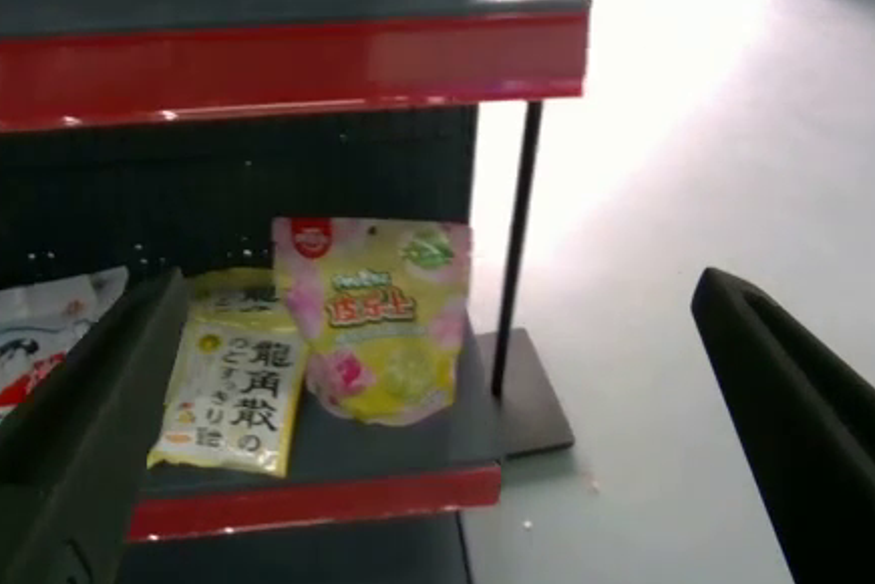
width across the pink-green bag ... 5.9 inches.
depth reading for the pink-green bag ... 23.1 inches.
